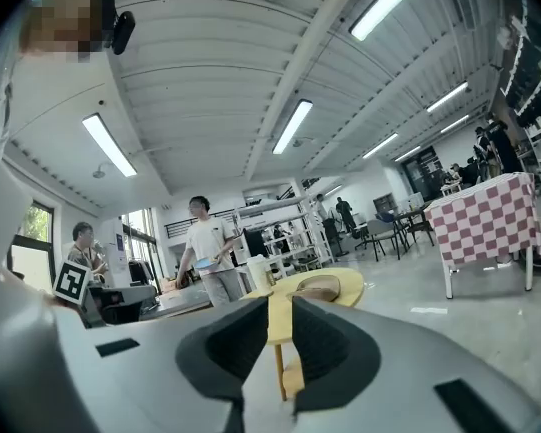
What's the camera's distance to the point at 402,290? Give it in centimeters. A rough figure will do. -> 115
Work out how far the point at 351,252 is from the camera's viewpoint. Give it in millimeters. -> 3664
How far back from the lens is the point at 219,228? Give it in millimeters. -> 1602
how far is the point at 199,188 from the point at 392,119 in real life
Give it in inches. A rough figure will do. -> 204
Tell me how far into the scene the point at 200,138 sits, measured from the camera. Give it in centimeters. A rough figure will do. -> 224
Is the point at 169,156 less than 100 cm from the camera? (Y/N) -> N
